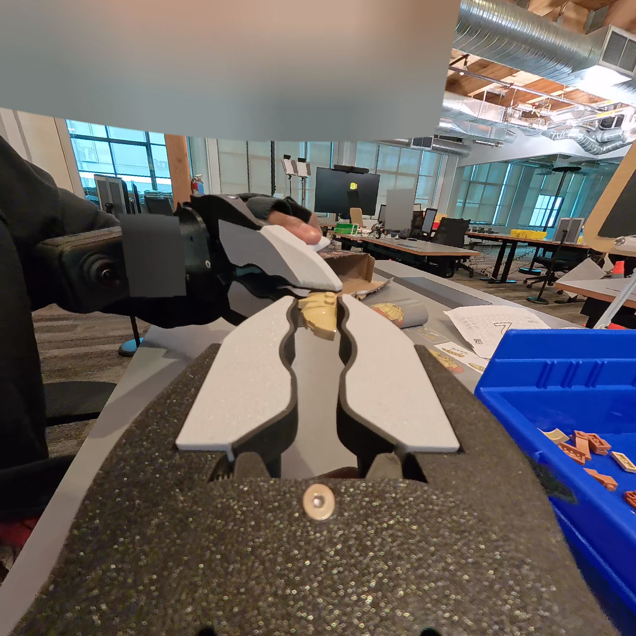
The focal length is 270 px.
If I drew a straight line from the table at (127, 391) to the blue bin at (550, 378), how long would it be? 39.0 cm.
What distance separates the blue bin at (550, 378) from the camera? 22.2 cm.
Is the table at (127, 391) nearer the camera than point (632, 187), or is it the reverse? The table at (127, 391).
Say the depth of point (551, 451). 16.4 cm.
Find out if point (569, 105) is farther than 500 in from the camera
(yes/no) No.
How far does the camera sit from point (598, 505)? 13.5 cm.
